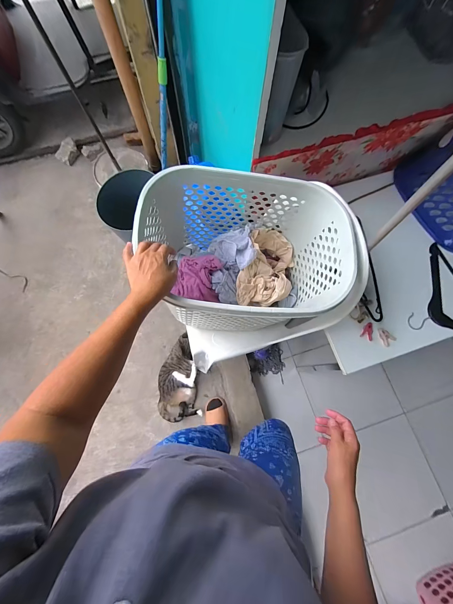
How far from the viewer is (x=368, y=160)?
32.70 inches

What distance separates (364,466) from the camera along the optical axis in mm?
1183

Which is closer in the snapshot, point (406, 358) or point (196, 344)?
point (196, 344)

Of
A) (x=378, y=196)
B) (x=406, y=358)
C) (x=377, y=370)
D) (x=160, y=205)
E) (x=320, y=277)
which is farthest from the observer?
(x=406, y=358)

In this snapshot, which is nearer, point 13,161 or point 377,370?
point 377,370

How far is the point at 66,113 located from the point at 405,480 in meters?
2.396

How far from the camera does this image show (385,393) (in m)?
1.196

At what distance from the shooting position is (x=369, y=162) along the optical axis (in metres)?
0.847

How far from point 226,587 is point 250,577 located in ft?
0.075

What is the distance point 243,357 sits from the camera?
1.125m

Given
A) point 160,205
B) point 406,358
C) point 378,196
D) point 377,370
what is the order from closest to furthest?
point 160,205, point 378,196, point 377,370, point 406,358

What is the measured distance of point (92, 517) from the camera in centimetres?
23.0

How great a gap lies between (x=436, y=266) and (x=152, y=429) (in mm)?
1264

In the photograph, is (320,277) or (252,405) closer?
(320,277)

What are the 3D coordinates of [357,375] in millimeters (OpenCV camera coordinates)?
(636, 357, 1234)

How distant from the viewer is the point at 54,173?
1.383 m

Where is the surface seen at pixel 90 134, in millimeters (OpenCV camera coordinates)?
(-760, -937, 1428)

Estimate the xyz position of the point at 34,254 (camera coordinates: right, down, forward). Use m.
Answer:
(-0.973, -0.238, 1.291)

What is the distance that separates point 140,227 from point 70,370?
286mm

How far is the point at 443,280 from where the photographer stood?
803 mm

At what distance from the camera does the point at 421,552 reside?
1.011 meters

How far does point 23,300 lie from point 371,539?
6.242ft

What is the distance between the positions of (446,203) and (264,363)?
2.905 ft
